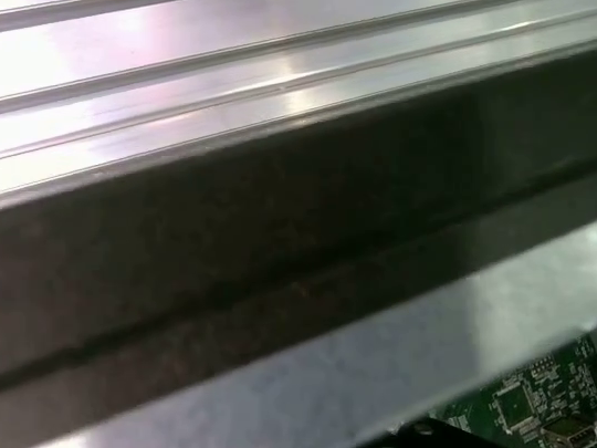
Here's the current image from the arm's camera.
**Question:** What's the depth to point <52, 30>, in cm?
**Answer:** 18.8

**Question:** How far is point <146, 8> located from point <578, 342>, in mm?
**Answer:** 256

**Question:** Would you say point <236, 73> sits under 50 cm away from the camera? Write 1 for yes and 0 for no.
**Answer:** 1

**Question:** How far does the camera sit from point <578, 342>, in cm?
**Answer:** 20.7

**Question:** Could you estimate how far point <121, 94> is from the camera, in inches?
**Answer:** 7.5

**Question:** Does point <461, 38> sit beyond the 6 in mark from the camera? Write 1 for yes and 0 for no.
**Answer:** 1

